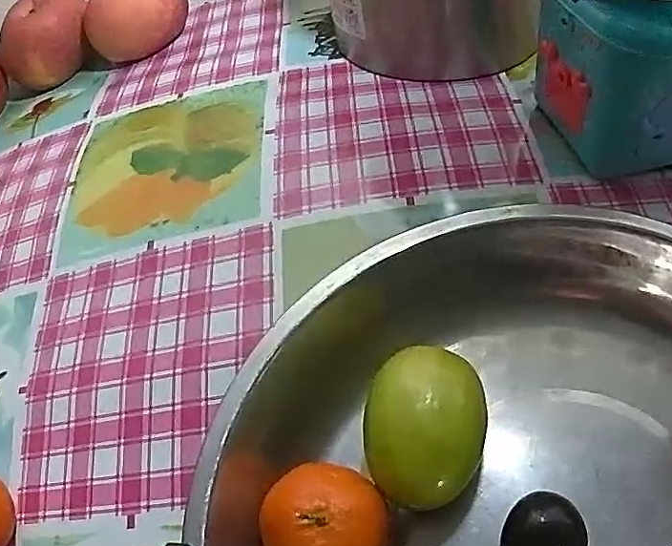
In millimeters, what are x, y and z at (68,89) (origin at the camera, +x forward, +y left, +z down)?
(398, 204, -146)

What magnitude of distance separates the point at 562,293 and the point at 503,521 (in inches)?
3.43

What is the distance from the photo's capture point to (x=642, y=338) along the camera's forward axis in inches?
7.73

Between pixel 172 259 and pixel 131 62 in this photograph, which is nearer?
pixel 172 259

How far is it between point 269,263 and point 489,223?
9.7cm

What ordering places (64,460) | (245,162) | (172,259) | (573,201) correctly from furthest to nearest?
1. (245,162)
2. (172,259)
3. (573,201)
4. (64,460)

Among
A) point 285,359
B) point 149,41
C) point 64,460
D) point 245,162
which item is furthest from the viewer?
point 149,41

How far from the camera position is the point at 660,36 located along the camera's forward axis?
0.182 m

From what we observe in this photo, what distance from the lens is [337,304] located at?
20.0 cm

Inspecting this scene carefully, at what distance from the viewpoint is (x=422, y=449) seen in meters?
0.161

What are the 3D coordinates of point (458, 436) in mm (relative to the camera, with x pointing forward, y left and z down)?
(162, -35, 47)

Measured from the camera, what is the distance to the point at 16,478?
0.718 feet

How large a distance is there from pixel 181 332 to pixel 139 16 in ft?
0.794

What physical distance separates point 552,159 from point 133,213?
20.7cm

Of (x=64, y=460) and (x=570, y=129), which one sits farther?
(x=570, y=129)

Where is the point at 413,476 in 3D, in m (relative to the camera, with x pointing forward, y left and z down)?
(0.161, -0.022, 0.059)

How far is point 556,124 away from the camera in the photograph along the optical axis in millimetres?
268

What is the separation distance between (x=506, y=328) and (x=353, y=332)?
0.057 m

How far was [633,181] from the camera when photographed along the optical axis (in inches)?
9.77

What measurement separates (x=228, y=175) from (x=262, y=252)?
0.056 m

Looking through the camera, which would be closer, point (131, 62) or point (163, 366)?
point (163, 366)

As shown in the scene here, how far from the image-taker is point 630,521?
0.164 meters

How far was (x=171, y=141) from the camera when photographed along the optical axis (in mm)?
316
